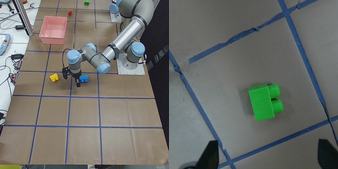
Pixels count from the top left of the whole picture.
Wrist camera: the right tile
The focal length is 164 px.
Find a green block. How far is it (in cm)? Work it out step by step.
Location: (263, 102)
Opposite edges: (262, 84), (269, 118)
Size in pixels = √((269 − 262)² + (118 − 84)²) = 35 px
Physical size ≈ 6.7 cm
Depth = focal length × physical size ÷ size in pixels = 164 × 6.7 ÷ 35 = 31.4 cm
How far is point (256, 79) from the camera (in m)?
0.33
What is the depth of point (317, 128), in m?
0.35
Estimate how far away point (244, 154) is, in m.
0.37
